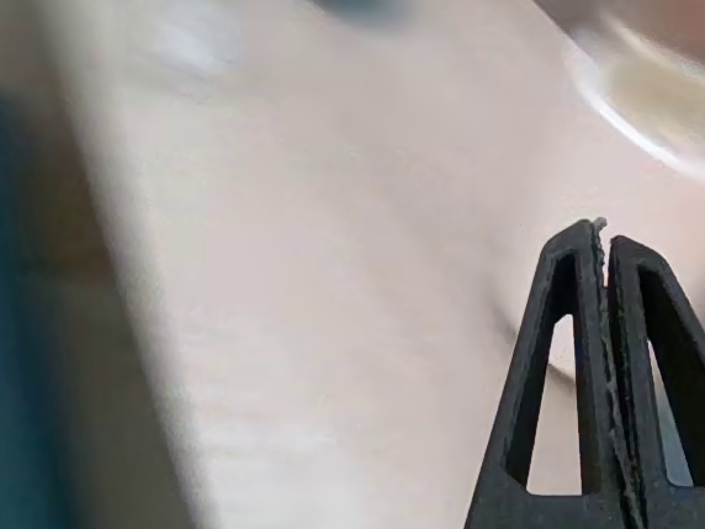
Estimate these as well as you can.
### Does the surface at x=326, y=189 lie beyond 35 cm of the camera?
(A) Yes
(B) No
A

### Does the surface at x=700, y=181 lie beyond 20 cm of the camera?
(A) No
(B) Yes
B

### Does the surface at x=72, y=179 lie beyond 310 cm of the camera?
(A) Yes
(B) No
B

### Does the surface at x=248, y=233 lie beyond 160 cm of the camera?
(A) Yes
(B) No
B

### Does the surface at x=36, y=62 lie beyond 70 cm of the camera?
(A) No
(B) Yes
B

